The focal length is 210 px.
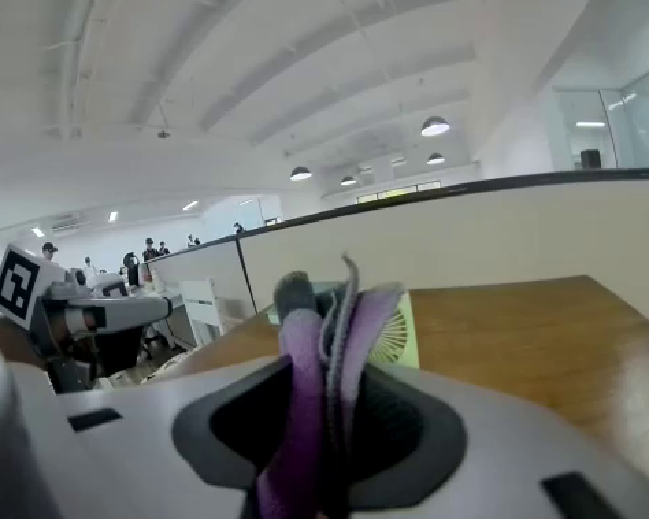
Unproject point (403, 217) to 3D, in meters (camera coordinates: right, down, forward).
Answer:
(0.231, -0.124, 0.574)

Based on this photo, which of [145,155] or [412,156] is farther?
[412,156]

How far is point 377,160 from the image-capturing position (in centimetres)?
587.2

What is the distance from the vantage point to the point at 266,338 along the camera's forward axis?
19.75 inches

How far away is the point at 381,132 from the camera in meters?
4.871

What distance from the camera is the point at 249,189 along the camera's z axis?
4995 mm

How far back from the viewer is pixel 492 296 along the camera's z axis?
1.420ft

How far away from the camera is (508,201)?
424mm

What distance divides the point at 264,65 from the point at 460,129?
4998 millimetres

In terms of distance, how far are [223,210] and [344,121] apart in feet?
13.249

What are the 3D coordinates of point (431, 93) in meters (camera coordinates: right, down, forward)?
(2.358, -3.608, 3.450)

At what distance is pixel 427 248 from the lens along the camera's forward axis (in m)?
0.560

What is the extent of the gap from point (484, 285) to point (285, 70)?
4.177 meters

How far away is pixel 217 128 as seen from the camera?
12.334ft

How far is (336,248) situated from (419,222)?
28.6 centimetres

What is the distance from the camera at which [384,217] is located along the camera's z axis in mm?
602

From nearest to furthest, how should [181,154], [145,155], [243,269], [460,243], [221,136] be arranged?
1. [460,243]
2. [243,269]
3. [145,155]
4. [181,154]
5. [221,136]

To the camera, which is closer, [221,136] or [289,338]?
[289,338]

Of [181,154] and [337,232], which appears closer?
[337,232]

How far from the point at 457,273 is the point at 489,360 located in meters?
0.322

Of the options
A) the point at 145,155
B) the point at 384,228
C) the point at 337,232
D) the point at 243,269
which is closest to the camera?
the point at 384,228

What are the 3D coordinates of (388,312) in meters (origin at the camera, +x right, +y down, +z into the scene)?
(0.030, 0.026, 0.095)

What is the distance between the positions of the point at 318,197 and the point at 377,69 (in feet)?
13.279
